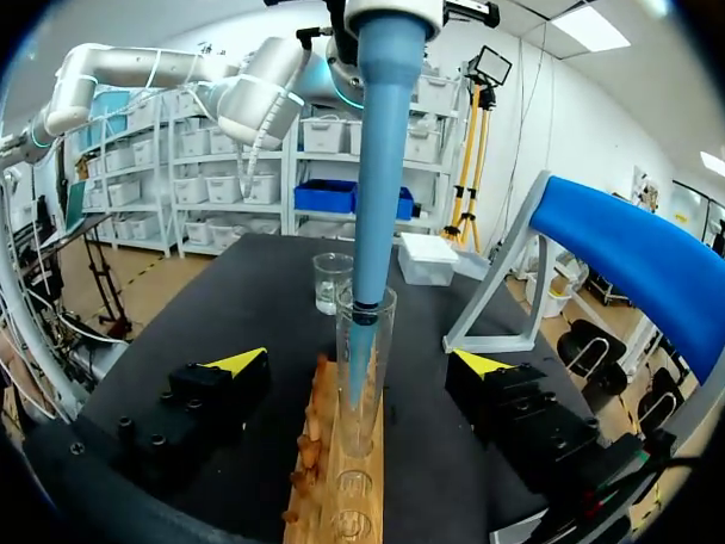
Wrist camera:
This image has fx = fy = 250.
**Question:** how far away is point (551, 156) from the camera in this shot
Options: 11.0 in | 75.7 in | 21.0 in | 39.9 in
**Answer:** 75.7 in

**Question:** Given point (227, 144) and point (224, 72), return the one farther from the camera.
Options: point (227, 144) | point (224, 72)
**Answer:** point (227, 144)

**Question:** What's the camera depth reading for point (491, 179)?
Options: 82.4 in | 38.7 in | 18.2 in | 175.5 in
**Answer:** 82.4 in

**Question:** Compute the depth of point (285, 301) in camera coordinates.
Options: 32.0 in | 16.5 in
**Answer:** 16.5 in

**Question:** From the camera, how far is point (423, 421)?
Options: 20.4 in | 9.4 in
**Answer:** 9.4 in

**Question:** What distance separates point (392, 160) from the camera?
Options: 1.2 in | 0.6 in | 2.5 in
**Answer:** 2.5 in

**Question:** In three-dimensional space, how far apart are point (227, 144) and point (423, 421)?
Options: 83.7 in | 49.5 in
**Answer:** 83.7 in

